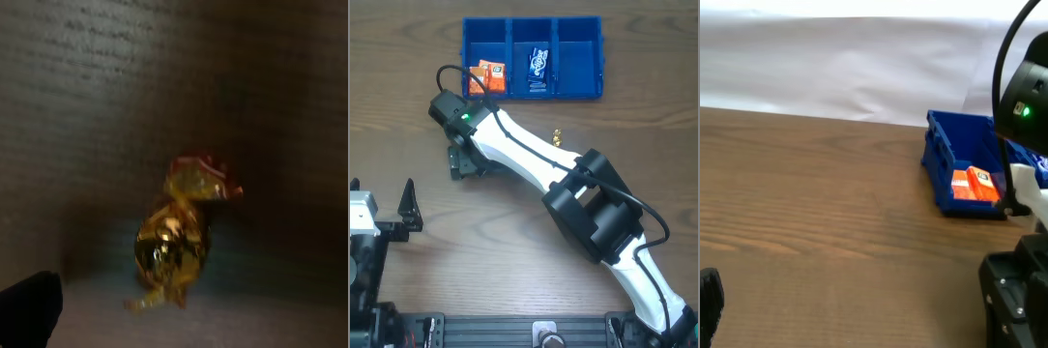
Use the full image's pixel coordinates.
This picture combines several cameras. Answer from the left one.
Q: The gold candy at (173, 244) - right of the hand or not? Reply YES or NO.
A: NO
